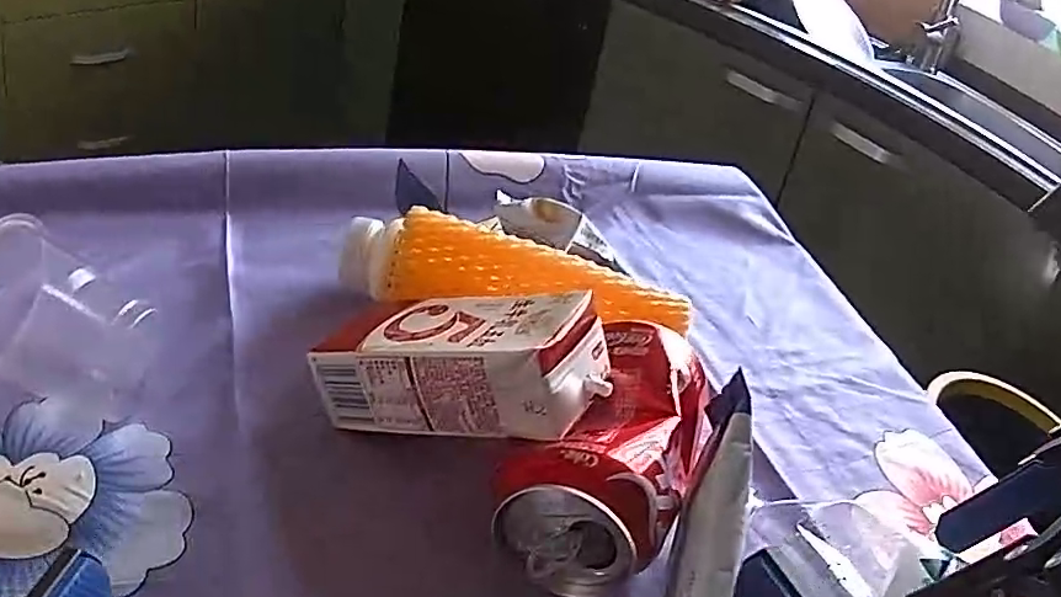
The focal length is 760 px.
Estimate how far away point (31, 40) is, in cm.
142.4
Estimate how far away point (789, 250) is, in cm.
53.1
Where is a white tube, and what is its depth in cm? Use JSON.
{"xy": [699, 565], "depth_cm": 24.4}
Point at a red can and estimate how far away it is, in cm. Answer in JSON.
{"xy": [601, 491], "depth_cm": 24.3}
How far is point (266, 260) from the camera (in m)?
0.421
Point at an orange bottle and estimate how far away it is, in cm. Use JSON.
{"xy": [502, 270], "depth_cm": 33.8}
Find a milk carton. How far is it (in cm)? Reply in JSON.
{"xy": [465, 368], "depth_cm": 26.8}
